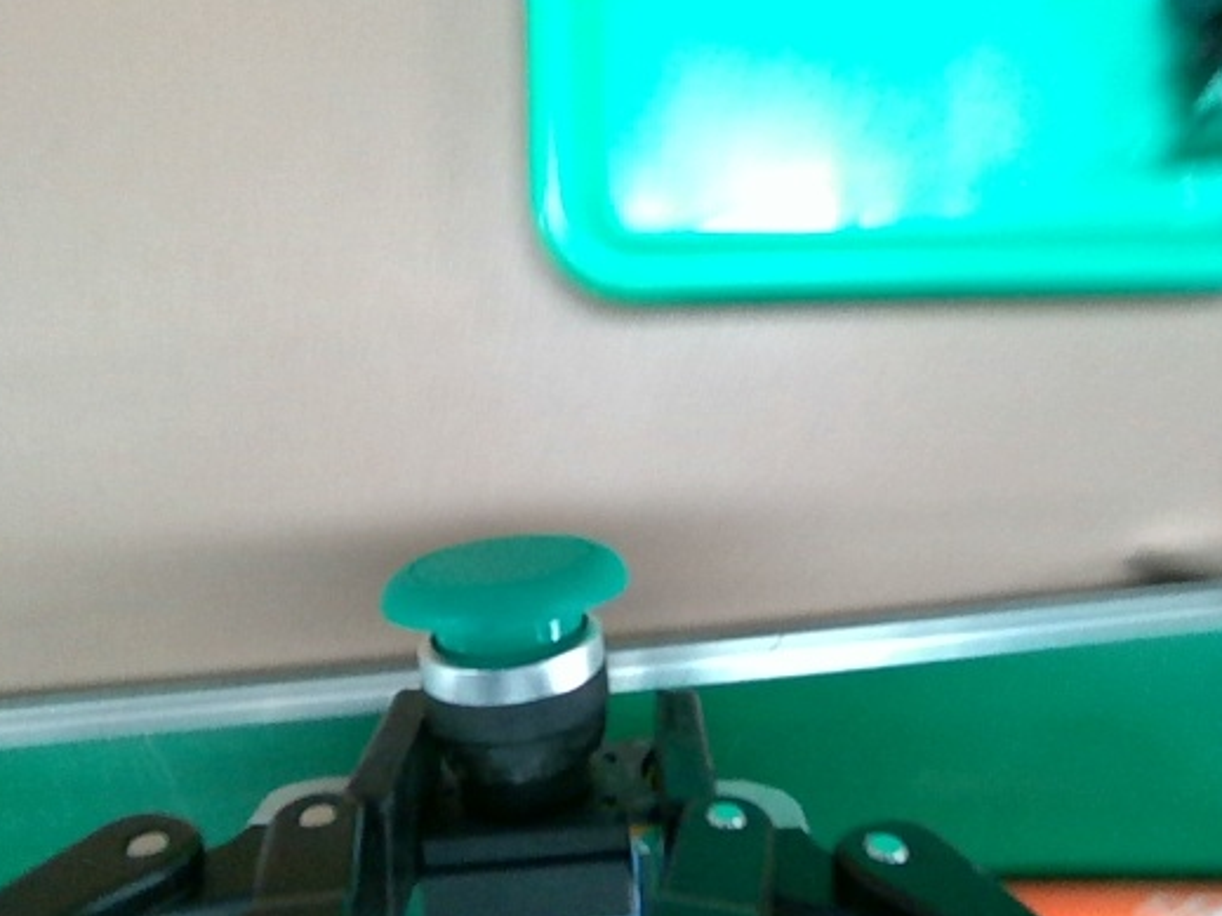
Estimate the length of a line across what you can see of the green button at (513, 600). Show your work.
Real size ~ 3.7 cm
Opposite edges: (380, 600), (606, 600)
Size in pixels = 606 - 380 = 226 px
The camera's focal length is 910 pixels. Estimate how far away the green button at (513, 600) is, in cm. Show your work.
Distance = focal length * real size / size in pixels = 910 * 3.7 / 226 = 14.9 cm
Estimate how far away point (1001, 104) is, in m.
0.279
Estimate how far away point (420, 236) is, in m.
0.278
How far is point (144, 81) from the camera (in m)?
0.276
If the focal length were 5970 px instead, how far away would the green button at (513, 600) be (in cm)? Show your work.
Distance = focal length * real size / size in pixels = 5970 * 3.7 / 226 = 97.7 cm
